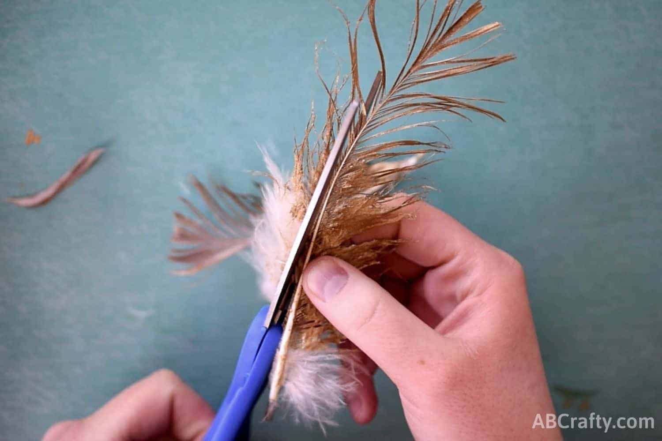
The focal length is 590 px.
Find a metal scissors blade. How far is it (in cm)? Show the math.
Position in the image: (308, 226)
Edge pixels: (268, 327), (353, 101)
Size in the image = sqrt((353 - 268)^2 + (327 - 101)^2) = 241 px
Real size: about 7.2 cm
Depth = focal length * real size / size in the image = 590 * 7.2 / 241 = 17.6 cm
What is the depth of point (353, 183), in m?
0.184
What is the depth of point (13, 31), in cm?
26.0
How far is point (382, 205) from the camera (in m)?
0.195
